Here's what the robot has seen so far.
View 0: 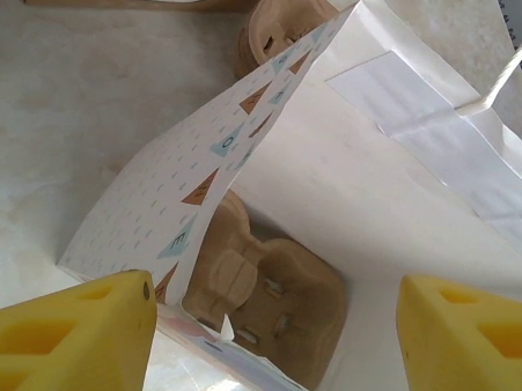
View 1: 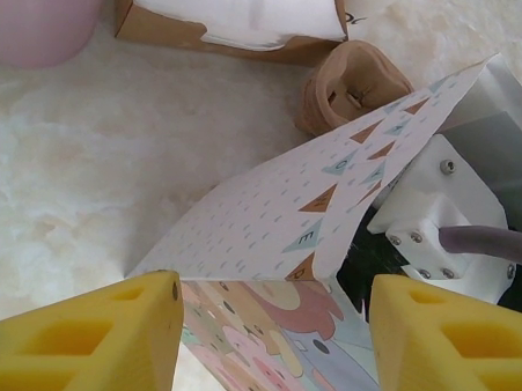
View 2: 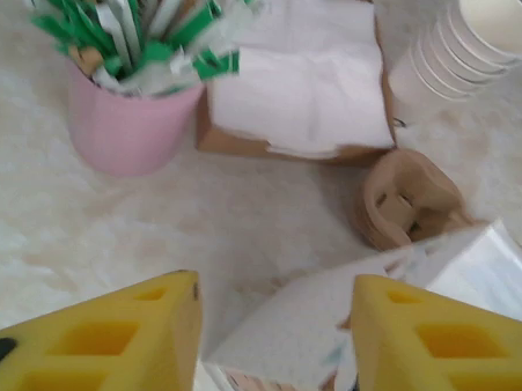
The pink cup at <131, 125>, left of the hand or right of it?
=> left
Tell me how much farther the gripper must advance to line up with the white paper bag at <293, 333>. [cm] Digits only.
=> 11.4
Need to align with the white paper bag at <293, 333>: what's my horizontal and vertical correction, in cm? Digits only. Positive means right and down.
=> [1.0, 14.9]
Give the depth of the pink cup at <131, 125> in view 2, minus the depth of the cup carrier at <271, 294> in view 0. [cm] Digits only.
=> -6.1
